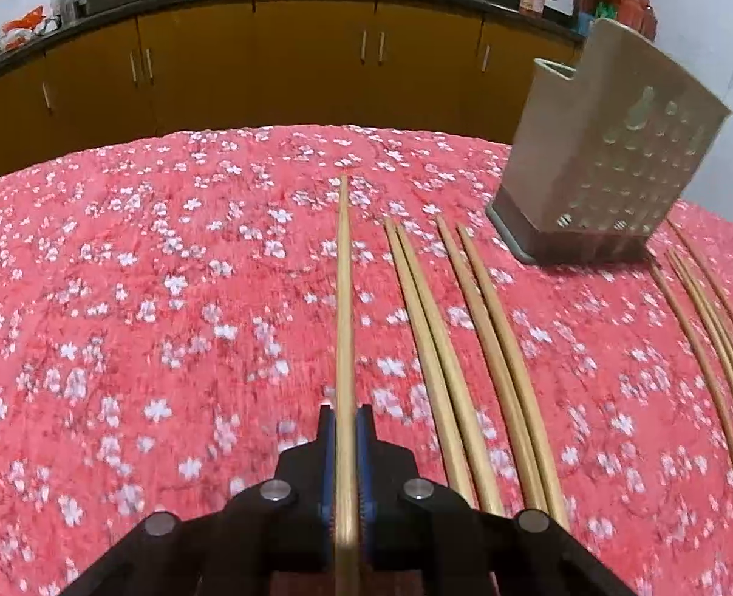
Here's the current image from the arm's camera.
Input: How far off is point (293, 283) from whoever took this picture in inches?
Output: From the lens, point (293, 283) is about 6.7 in away.
Input: how far is point (546, 246) from point (479, 157) in real life
I need it in inches.
Output: Between point (479, 157) and point (546, 246), the distance is 4.8 in.
Input: From where the camera is, is point (418, 497) the more distant one compared to point (479, 157)? True or false?
Output: false
Input: Point (199, 467): less than 2.6 in from camera? True or false?
Output: false
Input: Estimate how far from the lens point (260, 311) is. I need it in inches.
Output: From the lens, point (260, 311) is about 6.2 in away.
Input: Camera-to-point (546, 246) range in inches?
Output: The distance from the camera to point (546, 246) comes out to 7.7 in.
Input: I'm wondering how far point (293, 283) is from point (221, 239). I need it in inches.
Output: A string stretched from point (221, 239) to point (293, 283) would measure 2.0 in.
